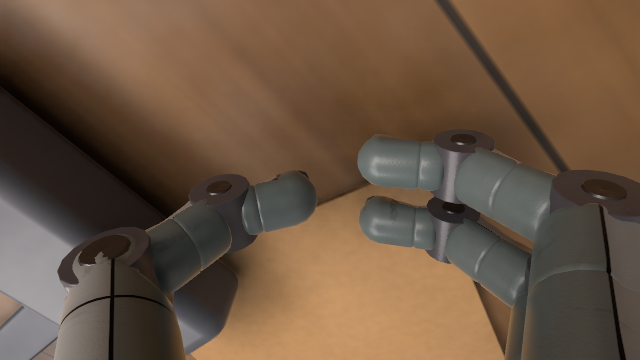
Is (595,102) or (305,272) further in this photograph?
(305,272)

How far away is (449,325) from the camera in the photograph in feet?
0.570

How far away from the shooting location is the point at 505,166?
8.1cm

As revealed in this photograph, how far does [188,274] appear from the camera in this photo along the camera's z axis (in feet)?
0.297

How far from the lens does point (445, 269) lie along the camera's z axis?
0.510 feet

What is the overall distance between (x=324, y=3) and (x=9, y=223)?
123mm

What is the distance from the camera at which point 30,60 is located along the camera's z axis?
0.120 metres

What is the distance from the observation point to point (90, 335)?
0.197ft

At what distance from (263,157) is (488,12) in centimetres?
9.1

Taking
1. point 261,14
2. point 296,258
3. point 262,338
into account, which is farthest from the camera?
point 262,338

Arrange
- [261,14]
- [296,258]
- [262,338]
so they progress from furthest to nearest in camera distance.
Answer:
1. [262,338]
2. [296,258]
3. [261,14]

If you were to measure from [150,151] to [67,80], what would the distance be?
0.036 m

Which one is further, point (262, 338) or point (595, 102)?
point (262, 338)

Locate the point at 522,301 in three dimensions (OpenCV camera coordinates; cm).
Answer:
(4.7, 2.8, 7.9)

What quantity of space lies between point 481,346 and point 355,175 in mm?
123

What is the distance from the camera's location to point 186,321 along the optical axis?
0.422 feet

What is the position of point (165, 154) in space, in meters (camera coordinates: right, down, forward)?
(-0.062, -0.010, 0.136)

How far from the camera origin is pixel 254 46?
0.375 ft

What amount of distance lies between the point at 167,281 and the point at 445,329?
0.478 feet

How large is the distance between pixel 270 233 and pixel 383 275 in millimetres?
56

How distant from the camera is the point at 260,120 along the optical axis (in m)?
0.127

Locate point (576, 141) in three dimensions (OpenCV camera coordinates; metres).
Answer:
(0.094, -0.014, 0.125)

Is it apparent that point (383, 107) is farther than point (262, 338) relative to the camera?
No
